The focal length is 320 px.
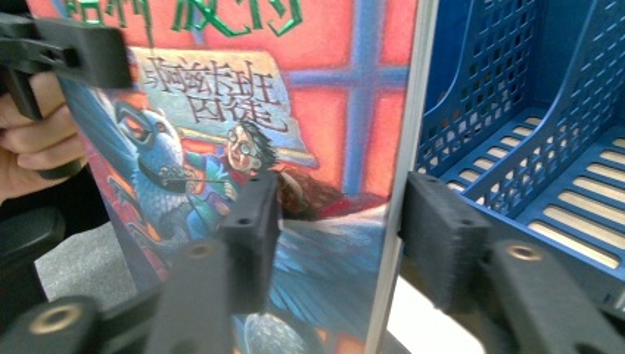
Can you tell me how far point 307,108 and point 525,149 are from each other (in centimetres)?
21.1

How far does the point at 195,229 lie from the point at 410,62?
12.3 cm

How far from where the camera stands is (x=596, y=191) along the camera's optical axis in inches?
10.96

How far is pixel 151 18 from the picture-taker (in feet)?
0.37

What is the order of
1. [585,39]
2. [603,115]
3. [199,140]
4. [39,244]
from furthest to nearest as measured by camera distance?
[39,244]
[603,115]
[585,39]
[199,140]

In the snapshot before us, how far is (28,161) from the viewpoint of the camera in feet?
0.64

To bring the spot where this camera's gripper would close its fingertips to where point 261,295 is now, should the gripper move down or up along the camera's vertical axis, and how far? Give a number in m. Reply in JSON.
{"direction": "down", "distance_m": 0.022}

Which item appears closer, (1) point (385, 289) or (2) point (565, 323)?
(2) point (565, 323)

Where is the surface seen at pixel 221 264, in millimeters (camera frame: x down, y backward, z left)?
(17, -63, 18)

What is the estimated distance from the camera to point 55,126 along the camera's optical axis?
0.19m

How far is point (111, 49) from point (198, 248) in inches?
3.85

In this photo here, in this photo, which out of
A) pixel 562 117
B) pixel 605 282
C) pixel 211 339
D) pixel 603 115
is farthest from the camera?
pixel 603 115

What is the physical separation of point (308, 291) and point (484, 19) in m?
0.28

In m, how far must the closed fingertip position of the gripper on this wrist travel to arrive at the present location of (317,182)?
0.02

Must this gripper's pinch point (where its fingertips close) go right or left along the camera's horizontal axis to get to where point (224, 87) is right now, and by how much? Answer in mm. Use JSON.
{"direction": "left", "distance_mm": 35}

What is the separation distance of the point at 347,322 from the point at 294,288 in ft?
0.08

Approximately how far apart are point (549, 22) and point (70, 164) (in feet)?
1.44

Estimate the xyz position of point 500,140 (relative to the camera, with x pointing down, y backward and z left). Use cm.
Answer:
(-3.9, -35.1, -20.7)

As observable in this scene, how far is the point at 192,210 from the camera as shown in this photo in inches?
5.72

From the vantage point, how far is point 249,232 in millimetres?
71

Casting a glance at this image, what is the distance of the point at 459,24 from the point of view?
1.040 feet

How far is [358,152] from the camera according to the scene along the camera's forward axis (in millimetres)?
85

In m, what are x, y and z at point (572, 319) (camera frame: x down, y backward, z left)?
(0.022, -0.050, -0.041)

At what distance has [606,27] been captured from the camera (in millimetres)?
223

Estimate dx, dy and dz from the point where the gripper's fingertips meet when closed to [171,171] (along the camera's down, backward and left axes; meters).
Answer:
(-0.009, -0.026, 0.070)

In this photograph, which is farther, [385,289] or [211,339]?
[385,289]
